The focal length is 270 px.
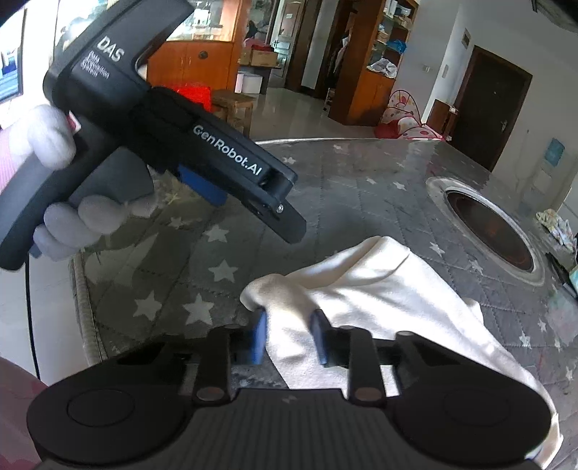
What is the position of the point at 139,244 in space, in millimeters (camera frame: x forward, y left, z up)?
(203, 127, 5)

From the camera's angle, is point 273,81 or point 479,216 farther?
point 273,81

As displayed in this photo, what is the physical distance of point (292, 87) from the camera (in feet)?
13.592

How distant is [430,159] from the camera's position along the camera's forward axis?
0.598m

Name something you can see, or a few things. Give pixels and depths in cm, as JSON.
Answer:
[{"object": "white folded garment", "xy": [379, 300], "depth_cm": 16.7}, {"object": "grey star-patterned table cover", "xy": [325, 202], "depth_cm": 30.8}]

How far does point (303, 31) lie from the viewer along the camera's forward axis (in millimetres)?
3522

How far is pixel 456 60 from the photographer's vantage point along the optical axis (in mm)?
2561

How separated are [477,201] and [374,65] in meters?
3.368

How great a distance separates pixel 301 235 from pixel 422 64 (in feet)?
12.946

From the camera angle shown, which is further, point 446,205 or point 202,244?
point 446,205

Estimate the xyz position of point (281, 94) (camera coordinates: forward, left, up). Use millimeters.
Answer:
(3821, 109, 2517)

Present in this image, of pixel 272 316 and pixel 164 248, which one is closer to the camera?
pixel 272 316

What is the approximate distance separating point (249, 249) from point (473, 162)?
99.3 cm

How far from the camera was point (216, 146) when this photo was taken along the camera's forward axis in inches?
4.07

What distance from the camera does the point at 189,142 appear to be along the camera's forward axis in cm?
10.1

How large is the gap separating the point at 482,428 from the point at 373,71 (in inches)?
145.46

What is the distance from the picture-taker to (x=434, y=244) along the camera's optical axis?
11.73 inches

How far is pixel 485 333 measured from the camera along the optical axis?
0.573 ft
